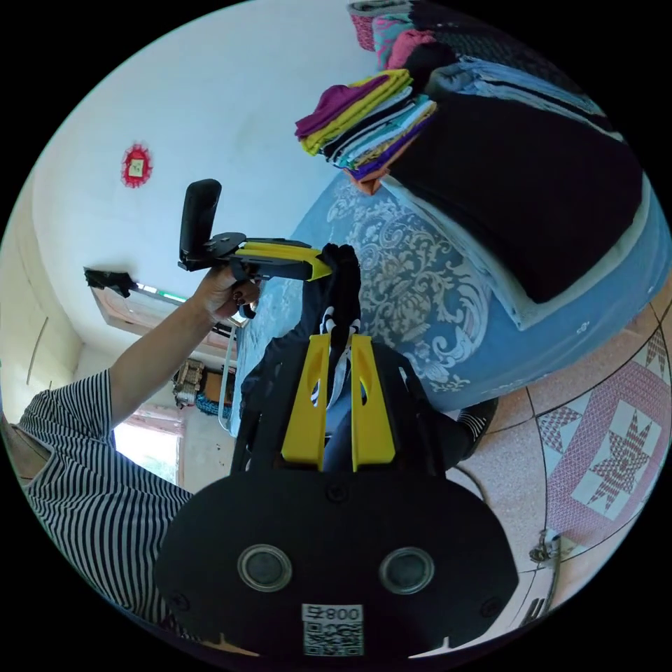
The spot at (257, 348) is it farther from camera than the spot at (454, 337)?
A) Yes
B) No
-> A)
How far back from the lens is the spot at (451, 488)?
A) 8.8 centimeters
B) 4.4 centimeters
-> B)
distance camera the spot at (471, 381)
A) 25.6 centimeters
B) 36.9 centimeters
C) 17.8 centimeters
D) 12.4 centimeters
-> A)
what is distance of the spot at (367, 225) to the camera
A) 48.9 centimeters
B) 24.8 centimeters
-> A)
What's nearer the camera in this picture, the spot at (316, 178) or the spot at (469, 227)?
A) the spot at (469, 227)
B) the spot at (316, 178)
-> A)
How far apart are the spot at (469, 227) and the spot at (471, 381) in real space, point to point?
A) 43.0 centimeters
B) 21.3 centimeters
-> B)
